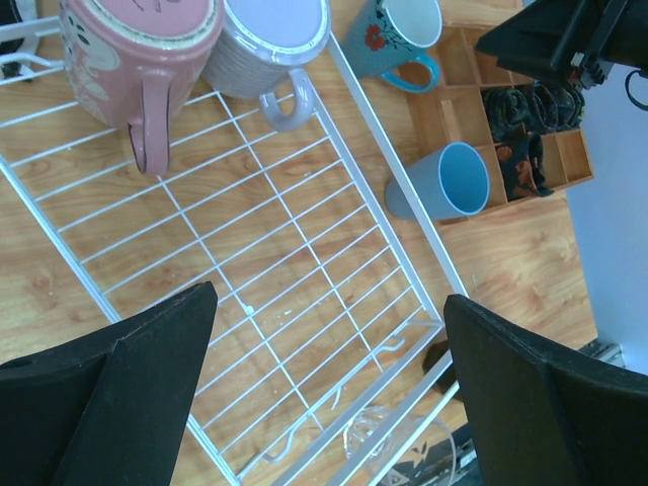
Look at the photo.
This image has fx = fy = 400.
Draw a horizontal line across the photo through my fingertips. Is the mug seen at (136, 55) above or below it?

above

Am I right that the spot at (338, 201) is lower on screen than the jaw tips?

no

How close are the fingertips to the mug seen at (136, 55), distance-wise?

17.1 centimeters

